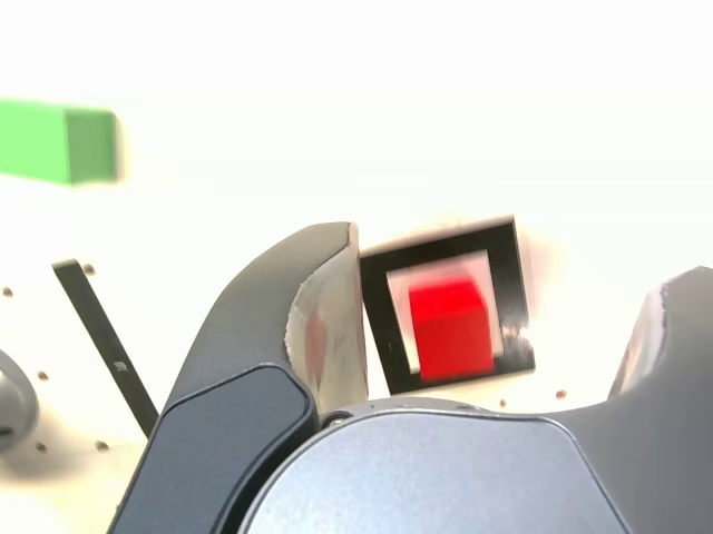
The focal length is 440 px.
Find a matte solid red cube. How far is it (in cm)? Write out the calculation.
Location: (449, 312)
Opposite edges: (444, 281), (459, 376)
Size in pixels = sqrt((459 - 444)**2 + (376 - 281)**2) = 96 px
Actual size ~ 5.6 cm
Distance = focal length * actual size / size in pixels = 440 * 5.6 / 96 = 25.7 cm
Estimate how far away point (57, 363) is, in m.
0.31
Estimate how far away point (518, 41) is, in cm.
21.8
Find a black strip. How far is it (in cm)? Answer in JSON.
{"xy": [78, 288], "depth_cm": 28.5}
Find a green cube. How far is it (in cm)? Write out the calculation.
Location: (56, 144)
Opposite edges: (54, 181), (61, 106)
Size in pixels = sqrt((61 - 54)**2 + (181 - 106)**2) = 75 px
Actual size ~ 3.7 cm
Distance = focal length * actual size / size in pixels = 440 * 3.7 / 75 = 21.7 cm
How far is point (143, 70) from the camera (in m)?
0.23
